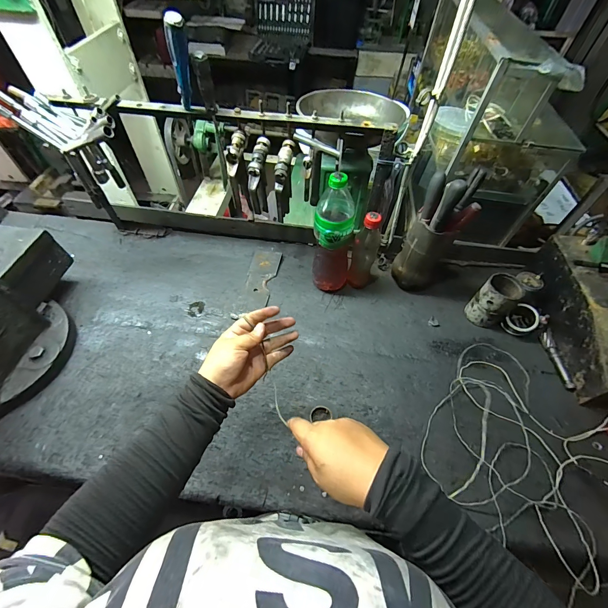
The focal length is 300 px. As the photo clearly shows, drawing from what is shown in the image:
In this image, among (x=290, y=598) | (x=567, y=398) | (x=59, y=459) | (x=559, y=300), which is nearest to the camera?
(x=290, y=598)

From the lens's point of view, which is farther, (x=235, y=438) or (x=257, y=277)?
(x=257, y=277)

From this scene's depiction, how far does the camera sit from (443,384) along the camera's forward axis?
58.3 cm

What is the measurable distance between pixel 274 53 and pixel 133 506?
2.542m

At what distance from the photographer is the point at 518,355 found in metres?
0.623

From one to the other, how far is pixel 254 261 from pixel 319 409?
0.394 metres

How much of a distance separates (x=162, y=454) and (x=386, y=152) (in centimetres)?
56.8

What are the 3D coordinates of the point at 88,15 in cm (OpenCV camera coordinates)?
(-52.2, -69.7, 73.3)

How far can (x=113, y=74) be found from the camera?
31.78 inches

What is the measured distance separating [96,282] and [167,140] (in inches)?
17.37

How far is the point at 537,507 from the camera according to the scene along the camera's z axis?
1.511ft

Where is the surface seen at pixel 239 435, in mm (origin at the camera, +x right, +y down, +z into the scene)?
(-116, 235, 542)

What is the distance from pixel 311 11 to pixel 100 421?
2683mm

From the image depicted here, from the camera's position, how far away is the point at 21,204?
111.6 cm

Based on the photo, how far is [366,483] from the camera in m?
0.275

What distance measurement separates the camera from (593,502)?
18.51 inches

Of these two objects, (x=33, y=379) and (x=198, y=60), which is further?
(x=33, y=379)

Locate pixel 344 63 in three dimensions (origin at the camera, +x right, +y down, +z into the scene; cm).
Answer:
(31.0, -182.3, 229.7)

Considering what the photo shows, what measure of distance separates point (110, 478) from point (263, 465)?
261 millimetres

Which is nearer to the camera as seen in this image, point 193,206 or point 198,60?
point 198,60

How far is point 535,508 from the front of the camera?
0.462 meters

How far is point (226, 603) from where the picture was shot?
0.187 metres

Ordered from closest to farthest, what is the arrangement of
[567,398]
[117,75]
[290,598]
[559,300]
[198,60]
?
[290,598]
[198,60]
[567,398]
[559,300]
[117,75]
